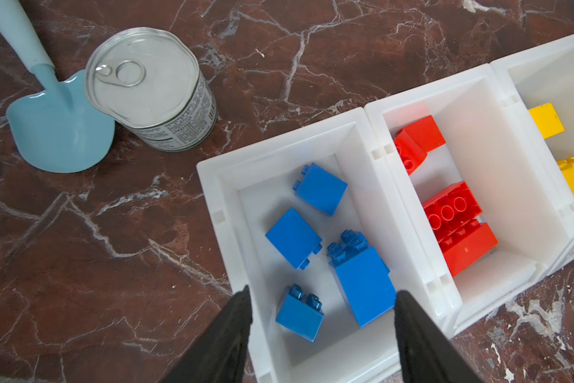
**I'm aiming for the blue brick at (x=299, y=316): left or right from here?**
To center on the blue brick at (x=299, y=316), the arm must translate left.

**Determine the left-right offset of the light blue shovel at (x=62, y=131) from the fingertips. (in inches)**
To be in line with the light blue shovel at (x=62, y=131), the fingertips should slide 8.8 inches to the left.

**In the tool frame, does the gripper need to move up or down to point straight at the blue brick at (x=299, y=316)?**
For pointing at the blue brick at (x=299, y=316), the required vertical shift in the gripper frame is down.

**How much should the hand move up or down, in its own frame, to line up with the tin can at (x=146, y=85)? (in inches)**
The gripper's vertical error to the tin can at (x=146, y=85), expressed in its own frame, is 1.8 inches up.

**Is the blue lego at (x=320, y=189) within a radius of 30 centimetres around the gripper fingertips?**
Yes.

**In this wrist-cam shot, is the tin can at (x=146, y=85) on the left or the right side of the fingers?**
The lateral correction needed for the tin can at (x=146, y=85) is to the left.

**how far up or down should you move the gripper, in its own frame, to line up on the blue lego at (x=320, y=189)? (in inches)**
The TCP, moving up or down in the tool frame to center on the blue lego at (x=320, y=189), needs to go 1.6 inches down.

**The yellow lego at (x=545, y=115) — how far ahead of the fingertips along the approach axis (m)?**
Moving straight along its axis, the tool tip reaches the level of the yellow lego at (x=545, y=115) after 0.198 metres.

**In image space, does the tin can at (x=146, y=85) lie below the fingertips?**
No.

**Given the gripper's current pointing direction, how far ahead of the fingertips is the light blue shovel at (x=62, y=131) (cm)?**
The light blue shovel at (x=62, y=131) lies ahead of the gripper tips, along the gripper axis, by 15.0 centimetres.

